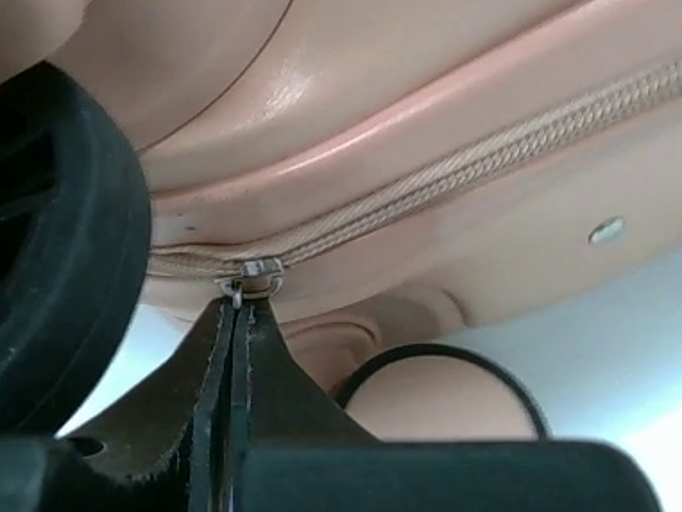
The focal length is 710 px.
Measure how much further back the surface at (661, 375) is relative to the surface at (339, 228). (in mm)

75 millimetres

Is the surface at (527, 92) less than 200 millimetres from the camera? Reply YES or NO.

YES

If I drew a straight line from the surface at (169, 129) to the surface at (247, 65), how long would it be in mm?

19 millimetres

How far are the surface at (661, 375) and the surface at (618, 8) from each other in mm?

129 millimetres

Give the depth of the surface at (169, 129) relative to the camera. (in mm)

126 millimetres

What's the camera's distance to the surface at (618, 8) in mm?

121 millimetres

